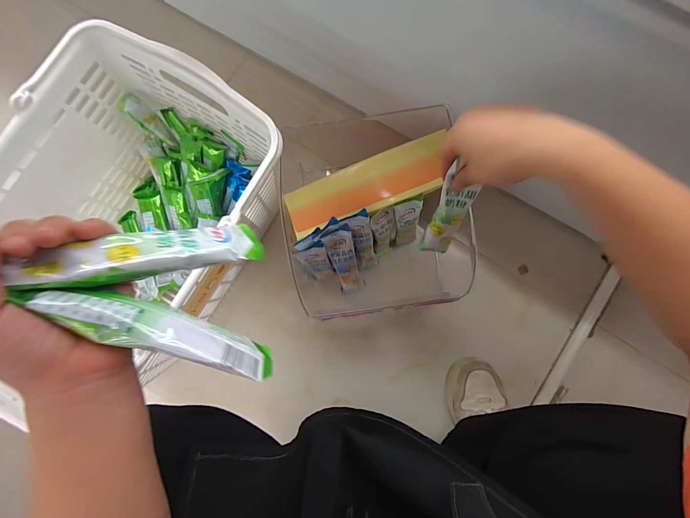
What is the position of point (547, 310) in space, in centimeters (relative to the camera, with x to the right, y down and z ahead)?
(35.3, 8.9, 58.1)

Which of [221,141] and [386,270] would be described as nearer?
[221,141]

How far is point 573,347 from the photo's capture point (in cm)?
56.9

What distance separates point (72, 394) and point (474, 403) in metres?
0.511

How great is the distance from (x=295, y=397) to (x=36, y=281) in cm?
46.5

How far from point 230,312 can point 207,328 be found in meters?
0.393

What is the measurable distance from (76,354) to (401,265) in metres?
0.492

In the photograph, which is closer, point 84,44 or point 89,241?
point 89,241

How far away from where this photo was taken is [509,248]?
60.4 cm

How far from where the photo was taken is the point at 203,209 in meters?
0.497

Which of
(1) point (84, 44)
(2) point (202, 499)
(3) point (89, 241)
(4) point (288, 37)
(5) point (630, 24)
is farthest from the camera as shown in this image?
(4) point (288, 37)

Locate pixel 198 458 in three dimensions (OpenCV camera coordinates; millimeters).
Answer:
(-119, 163, 273)

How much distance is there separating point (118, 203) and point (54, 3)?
1.609ft

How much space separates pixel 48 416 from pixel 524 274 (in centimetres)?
63.8

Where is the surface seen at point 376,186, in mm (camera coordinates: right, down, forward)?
(44, -102, 468)

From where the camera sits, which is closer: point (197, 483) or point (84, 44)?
point (197, 483)

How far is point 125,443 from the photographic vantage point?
208 mm

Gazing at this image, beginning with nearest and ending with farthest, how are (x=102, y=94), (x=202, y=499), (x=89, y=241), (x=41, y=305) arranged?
(x=41, y=305) < (x=89, y=241) < (x=202, y=499) < (x=102, y=94)

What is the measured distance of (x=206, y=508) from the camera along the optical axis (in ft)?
0.873

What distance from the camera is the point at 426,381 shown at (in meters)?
0.582

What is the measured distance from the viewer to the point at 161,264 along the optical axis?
0.690 ft

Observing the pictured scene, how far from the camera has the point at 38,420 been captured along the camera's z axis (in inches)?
7.42

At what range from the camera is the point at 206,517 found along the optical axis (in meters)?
0.263
